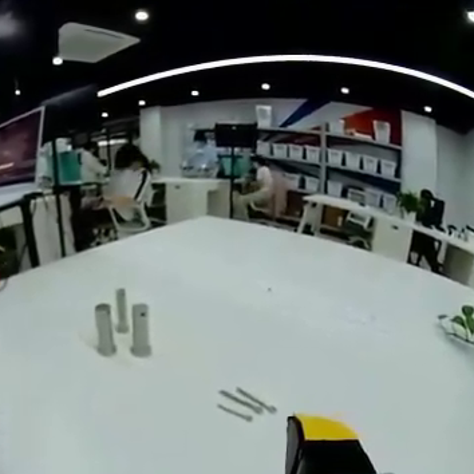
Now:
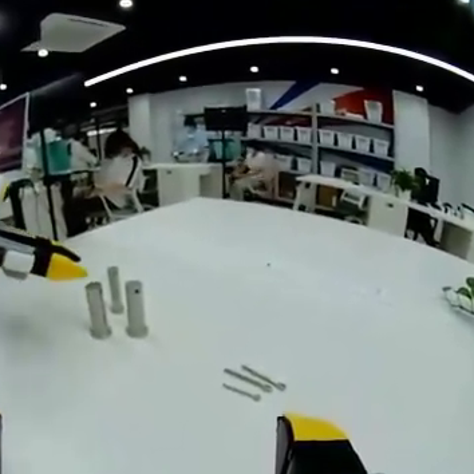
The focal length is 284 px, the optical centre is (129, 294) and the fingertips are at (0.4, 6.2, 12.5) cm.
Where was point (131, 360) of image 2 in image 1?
[135, 378]
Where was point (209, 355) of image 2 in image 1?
[208, 374]
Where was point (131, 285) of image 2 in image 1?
[138, 308]
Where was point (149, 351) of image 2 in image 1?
[152, 369]
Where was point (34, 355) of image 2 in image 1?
[39, 368]
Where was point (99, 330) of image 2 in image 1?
[105, 347]
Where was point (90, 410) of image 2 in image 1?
[93, 422]
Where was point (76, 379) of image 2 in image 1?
[81, 393]
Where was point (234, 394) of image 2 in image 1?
[228, 415]
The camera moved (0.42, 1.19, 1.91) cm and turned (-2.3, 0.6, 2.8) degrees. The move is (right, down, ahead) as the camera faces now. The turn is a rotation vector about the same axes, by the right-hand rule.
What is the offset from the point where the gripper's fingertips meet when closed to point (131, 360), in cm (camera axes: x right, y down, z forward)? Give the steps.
Same point in image 1: (135, 378)
Lens distortion: small
Without the rotation = (135, 378) rotated by (2.3, -0.6, -2.8) degrees = (136, 365)
Disparity in x = 136 - 131 = 5 px, too small to triangulate
Estimated depth: about 29.4 cm
Right of the camera: about 0.2 cm
Down from the camera: about 7.0 cm
From the fingertips = (right, down, depth) - fingertips = (0.2, 7.0, 29.4) - (0.4, 6.2, 12.5) = (-0.2, 0.8, 16.9) cm
Between the fingers? no
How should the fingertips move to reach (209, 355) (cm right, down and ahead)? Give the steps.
Same point in image 1: (208, 374)
Lens distortion: small
Without the rotation = (208, 374) rotated by (2.3, -0.6, -2.8) degrees = (208, 358)
Disparity in y = 358 - 355 = 3 px, too small to triangulate
Estimated depth: about 28.8 cm
Right of the camera: about 8.4 cm
Down from the camera: about 6.5 cm
From the fingertips = (right, down, depth) - fingertips = (8.4, 6.5, 28.8) - (0.4, 6.2, 12.5) = (8.0, 0.3, 16.3) cm
Between the fingers? no
